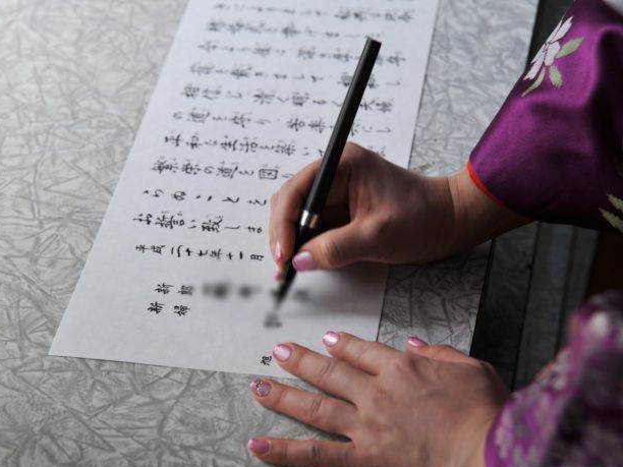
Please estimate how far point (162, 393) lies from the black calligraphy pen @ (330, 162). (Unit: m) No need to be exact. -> About 0.15 meters
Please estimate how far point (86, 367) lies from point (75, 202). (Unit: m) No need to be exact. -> About 0.12 meters
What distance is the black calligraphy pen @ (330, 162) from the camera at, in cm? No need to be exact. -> About 69 centimeters
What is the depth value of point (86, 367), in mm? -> About 672 millimeters
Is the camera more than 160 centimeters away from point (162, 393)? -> No
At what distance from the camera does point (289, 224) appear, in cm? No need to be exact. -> About 70 centimeters
